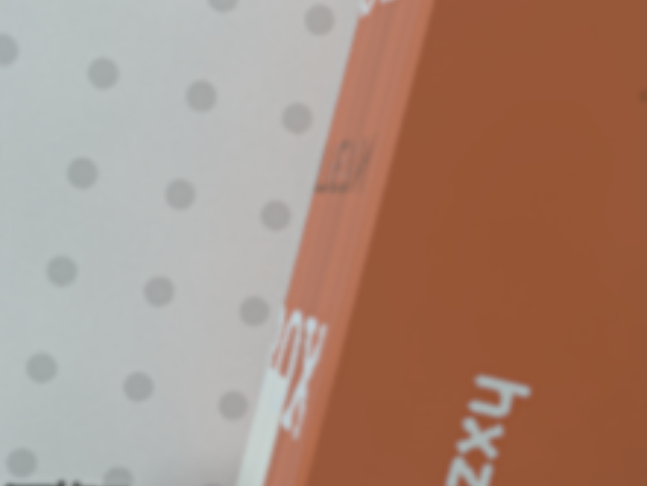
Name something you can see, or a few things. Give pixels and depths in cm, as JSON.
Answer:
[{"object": "box", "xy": [619, 308], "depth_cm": 9.9}]

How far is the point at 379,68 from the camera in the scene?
0.335ft

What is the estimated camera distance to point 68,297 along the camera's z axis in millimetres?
111

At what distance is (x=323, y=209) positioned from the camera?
0.359 feet

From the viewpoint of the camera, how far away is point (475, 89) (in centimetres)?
9.4

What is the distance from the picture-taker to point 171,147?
0.371 ft

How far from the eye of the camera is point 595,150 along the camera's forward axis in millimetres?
97
